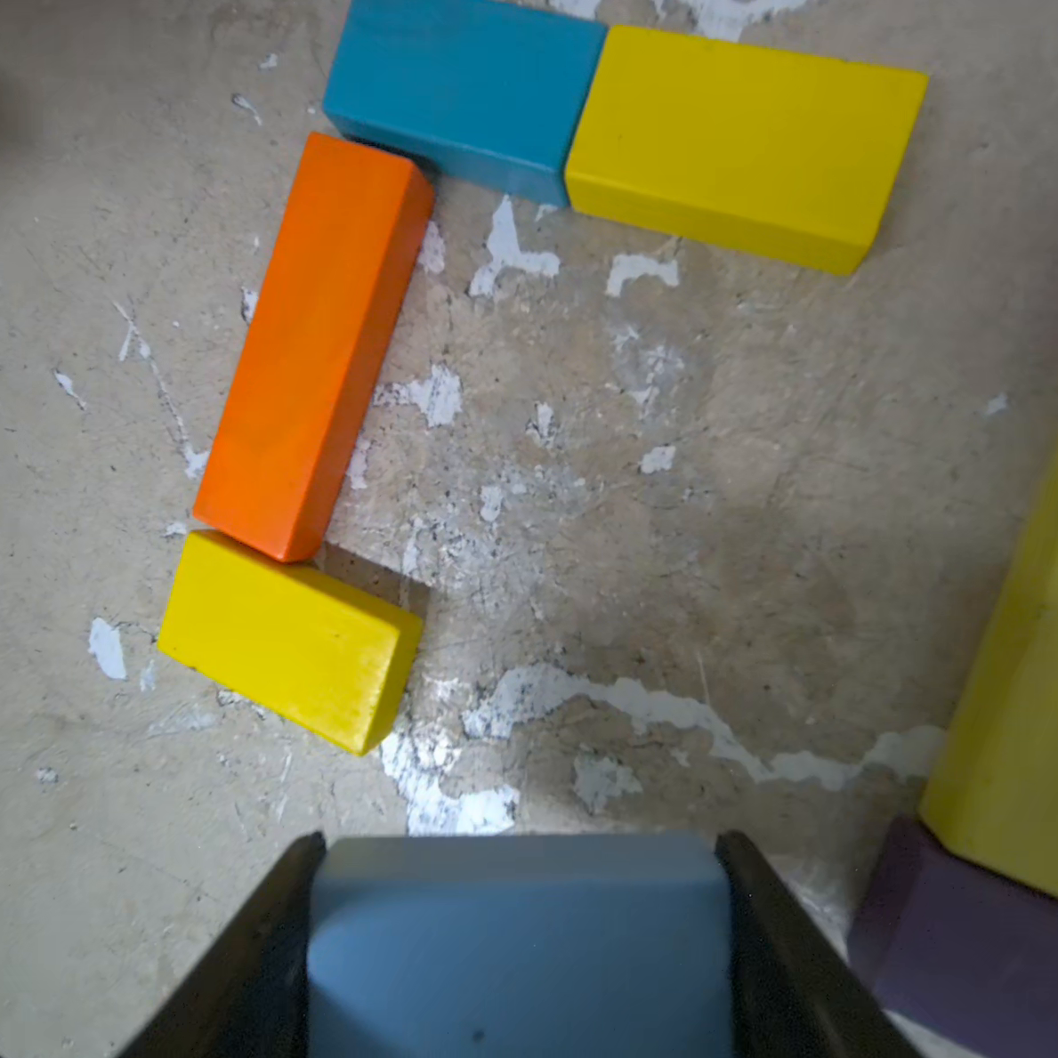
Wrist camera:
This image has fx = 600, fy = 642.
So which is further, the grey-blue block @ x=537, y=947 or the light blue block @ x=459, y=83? light blue block
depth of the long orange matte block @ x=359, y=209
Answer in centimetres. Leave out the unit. 13
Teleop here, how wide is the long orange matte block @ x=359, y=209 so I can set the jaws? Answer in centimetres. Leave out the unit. 3
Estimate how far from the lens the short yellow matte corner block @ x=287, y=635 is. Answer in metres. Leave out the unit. 0.14
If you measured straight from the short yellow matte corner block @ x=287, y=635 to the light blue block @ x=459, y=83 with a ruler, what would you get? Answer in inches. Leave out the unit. 5
